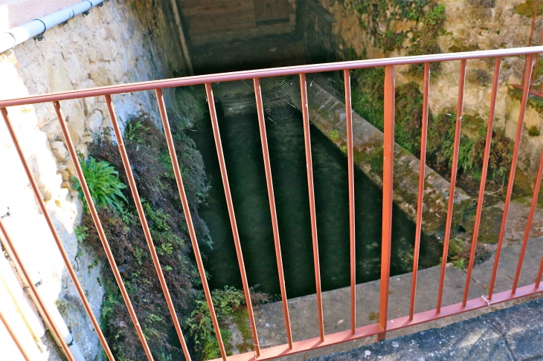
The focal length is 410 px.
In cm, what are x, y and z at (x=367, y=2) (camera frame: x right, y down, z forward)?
(147, -271, 620)

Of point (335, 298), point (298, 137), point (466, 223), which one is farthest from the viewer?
point (298, 137)

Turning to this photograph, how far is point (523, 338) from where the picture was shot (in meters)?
1.72

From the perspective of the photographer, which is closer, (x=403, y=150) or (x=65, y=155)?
(x=65, y=155)

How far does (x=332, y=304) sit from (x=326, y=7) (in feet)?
21.7

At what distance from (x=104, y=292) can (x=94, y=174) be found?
812mm

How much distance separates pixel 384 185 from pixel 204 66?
9.48 m

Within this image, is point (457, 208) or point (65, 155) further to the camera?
point (457, 208)

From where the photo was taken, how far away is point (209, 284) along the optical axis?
385 cm

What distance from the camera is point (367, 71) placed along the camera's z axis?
6609 millimetres

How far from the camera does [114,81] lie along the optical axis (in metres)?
4.18

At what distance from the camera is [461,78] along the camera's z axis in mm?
1465

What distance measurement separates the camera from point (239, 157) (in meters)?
6.23

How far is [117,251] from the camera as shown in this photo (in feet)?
9.41

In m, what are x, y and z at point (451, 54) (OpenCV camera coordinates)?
(0.62, -0.43, 1.39)

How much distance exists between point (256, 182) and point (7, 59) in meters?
3.68

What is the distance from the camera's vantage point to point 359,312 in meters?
3.10

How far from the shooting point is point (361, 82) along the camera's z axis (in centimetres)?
675

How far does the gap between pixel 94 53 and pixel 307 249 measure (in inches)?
111

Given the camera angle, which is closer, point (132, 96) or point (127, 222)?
point (127, 222)

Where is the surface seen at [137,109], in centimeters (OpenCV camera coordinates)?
(-154, -81, 465)

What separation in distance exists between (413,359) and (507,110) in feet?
12.1

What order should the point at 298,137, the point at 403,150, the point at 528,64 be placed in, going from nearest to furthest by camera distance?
the point at 528,64 < the point at 403,150 < the point at 298,137
